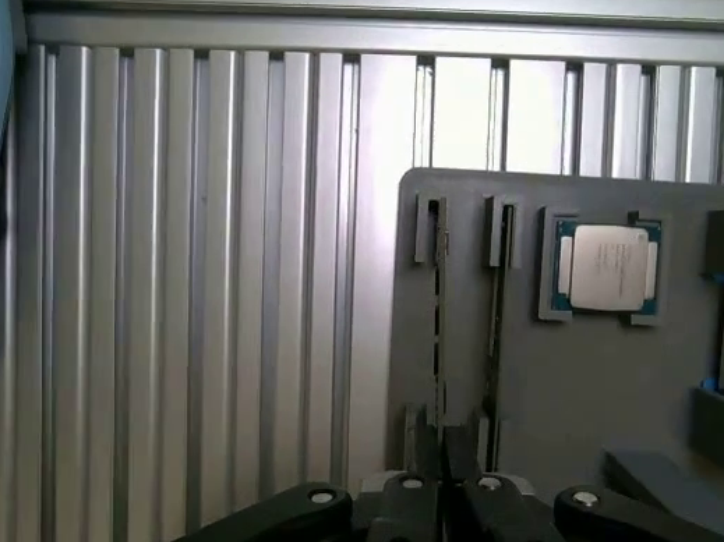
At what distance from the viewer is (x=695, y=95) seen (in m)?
0.284

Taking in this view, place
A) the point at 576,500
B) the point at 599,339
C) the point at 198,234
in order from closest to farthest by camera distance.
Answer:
the point at 576,500 < the point at 599,339 < the point at 198,234

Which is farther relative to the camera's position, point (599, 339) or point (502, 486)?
point (599, 339)

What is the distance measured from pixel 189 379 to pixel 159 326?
33mm

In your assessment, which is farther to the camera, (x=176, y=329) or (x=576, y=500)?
(x=176, y=329)

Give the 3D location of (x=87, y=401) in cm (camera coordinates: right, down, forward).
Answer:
(-14.8, 7.1, 30.2)

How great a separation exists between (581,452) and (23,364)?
0.303 metres

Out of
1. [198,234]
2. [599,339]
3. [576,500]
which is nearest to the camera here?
[576,500]

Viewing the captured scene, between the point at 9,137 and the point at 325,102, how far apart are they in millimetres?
170

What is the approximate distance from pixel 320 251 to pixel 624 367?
0.172 meters

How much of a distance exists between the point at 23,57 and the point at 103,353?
16.3 centimetres

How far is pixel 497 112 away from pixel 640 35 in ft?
0.288

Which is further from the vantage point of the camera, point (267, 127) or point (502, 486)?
point (267, 127)

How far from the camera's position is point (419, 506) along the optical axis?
97 mm

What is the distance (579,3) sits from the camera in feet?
0.939

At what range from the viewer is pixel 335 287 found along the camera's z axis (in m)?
0.297

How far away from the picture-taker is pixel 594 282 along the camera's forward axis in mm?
267

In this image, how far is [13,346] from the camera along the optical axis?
0.998ft

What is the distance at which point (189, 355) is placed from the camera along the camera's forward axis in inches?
11.81

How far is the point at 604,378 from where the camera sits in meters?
0.280

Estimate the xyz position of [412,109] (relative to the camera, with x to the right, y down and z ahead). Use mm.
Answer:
(27, -86, 293)

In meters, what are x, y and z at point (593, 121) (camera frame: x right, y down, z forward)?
(0.124, -0.080, 0.288)

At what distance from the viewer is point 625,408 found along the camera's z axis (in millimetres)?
279
